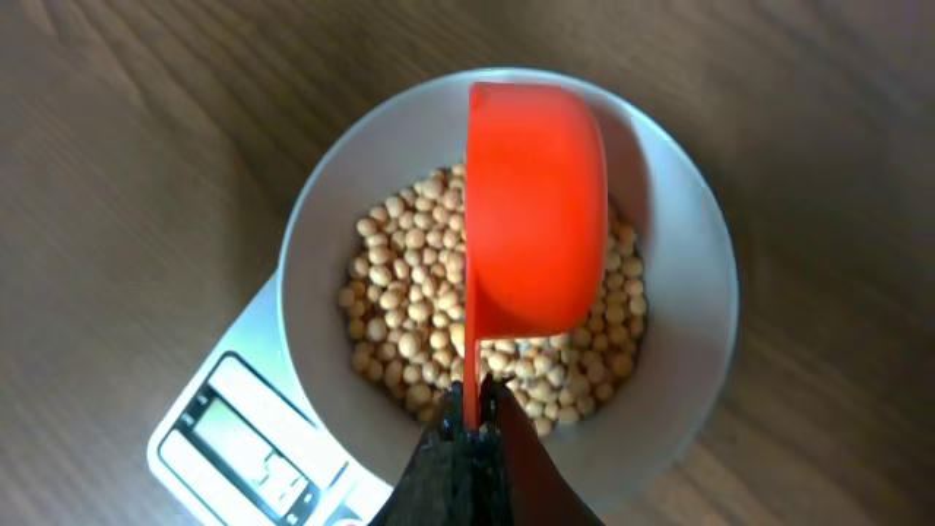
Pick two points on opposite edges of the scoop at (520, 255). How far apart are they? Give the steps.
Physical span ≈ 2.8 cm
Opposite edges: (466, 255), (602, 256)
Span in the image = √((602 − 466)² + (256 − 255)²) = 136 px
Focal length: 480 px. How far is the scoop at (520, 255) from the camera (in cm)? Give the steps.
Depth = focal length × physical span / span in the image = 480 × 2.8 / 136 = 9.9 cm
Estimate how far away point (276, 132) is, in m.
0.232
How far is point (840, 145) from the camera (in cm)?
20.6
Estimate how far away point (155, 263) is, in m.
0.225
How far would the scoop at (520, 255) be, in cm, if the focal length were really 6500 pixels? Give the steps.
Depth = focal length × physical span / span in the image = 6500 × 2.8 / 136 = 133.8 cm
